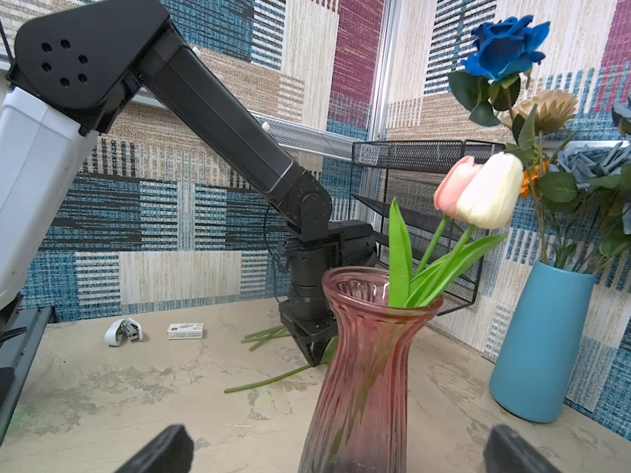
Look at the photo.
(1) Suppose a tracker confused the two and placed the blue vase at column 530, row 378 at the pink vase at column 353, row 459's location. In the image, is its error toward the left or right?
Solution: left
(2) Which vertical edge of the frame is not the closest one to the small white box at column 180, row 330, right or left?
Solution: right
